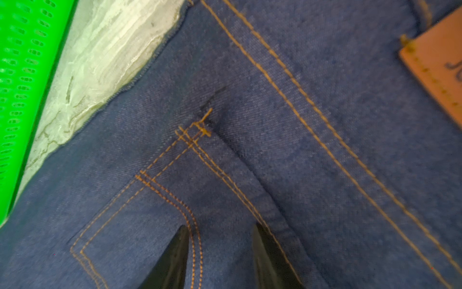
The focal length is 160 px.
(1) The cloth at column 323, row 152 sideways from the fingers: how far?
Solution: right by 5.4cm
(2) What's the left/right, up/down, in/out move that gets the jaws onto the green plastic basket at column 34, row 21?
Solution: left by 13.2cm, then up by 10.8cm, then forward by 8.0cm
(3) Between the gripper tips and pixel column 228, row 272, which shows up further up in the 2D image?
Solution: the gripper tips
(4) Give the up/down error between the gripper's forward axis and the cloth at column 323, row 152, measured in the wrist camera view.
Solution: up by 4.6cm
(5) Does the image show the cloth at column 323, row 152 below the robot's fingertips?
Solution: no
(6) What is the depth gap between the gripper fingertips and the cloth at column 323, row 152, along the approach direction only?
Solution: 0.9cm
